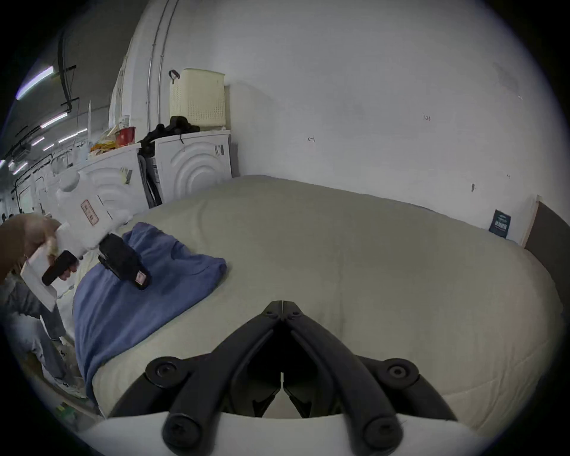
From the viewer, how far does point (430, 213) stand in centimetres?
61.2

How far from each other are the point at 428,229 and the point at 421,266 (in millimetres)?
272

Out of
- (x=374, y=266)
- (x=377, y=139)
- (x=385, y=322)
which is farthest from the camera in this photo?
(x=377, y=139)

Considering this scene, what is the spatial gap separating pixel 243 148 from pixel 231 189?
22.37 inches

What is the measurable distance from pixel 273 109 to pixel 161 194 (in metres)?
0.882

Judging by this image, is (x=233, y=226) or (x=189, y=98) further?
(x=189, y=98)

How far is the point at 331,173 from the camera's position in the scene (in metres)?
0.938

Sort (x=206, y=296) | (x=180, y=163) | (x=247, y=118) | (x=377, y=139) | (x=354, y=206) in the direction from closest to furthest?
(x=206, y=296)
(x=354, y=206)
(x=377, y=139)
(x=180, y=163)
(x=247, y=118)

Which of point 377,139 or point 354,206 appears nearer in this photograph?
point 354,206

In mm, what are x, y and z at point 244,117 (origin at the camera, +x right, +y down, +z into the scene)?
(-307, -835, 1073)

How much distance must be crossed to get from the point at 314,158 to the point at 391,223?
63.4 centimetres

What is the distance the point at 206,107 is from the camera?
2.926ft

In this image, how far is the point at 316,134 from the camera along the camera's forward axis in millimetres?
879

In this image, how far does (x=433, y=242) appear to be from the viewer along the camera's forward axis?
0.387 metres

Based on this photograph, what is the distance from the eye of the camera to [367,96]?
0.628m

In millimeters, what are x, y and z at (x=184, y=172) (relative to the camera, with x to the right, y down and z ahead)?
(-604, -335, 858)

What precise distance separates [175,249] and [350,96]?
1026mm

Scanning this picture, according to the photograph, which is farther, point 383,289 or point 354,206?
point 354,206

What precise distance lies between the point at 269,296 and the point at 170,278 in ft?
0.664

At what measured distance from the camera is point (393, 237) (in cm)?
41.5

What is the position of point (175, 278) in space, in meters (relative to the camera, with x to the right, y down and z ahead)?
(-0.213, 0.097, 0.275)

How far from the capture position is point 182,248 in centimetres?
35.8

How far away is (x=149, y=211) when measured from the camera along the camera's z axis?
23.82 inches
